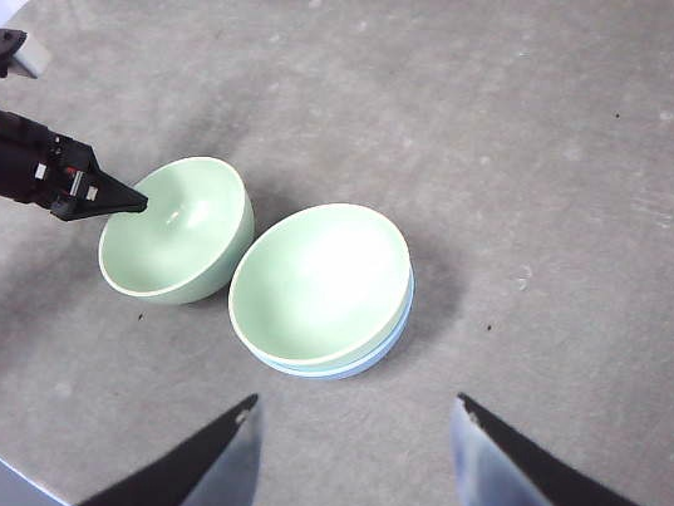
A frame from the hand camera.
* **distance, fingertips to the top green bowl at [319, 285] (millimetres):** 337
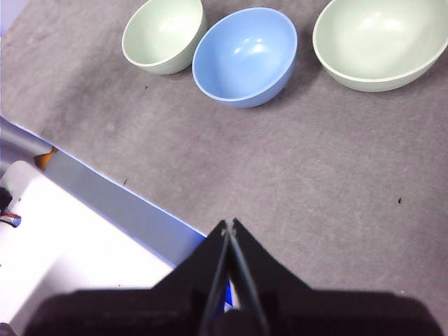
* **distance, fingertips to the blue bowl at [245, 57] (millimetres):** 362
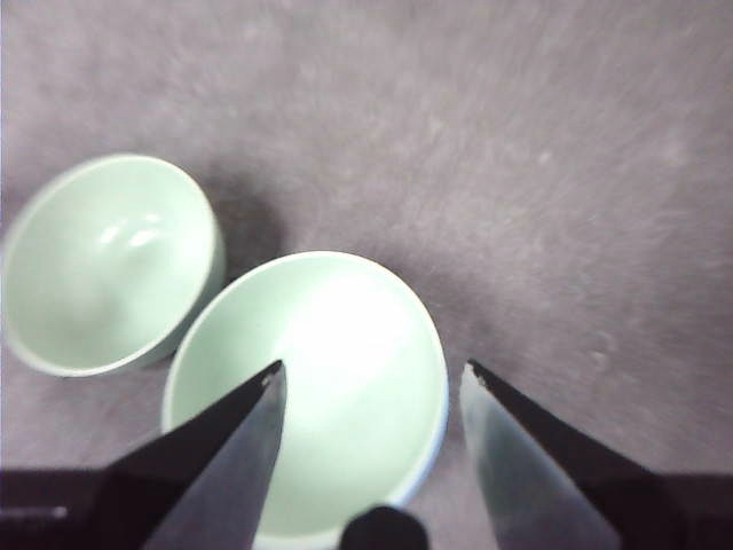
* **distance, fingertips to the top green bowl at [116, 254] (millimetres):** 278
